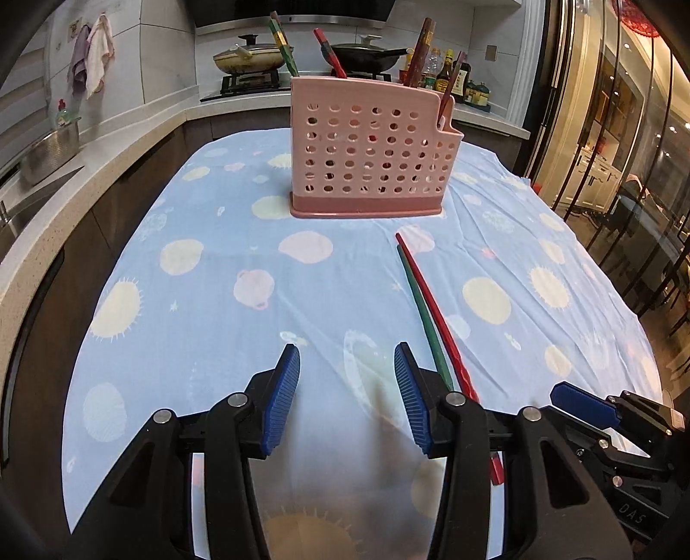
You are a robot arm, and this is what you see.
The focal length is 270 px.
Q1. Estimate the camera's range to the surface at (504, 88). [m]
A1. About 0.850 metres.

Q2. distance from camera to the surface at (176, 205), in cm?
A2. About 28.0 centimetres.

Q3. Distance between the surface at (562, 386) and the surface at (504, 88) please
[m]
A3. About 1.369 metres.

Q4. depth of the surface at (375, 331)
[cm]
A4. About 18.7 centimetres.

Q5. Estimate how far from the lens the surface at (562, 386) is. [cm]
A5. About 12.0 centimetres.

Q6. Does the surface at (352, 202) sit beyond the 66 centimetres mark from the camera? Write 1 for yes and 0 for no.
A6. 0

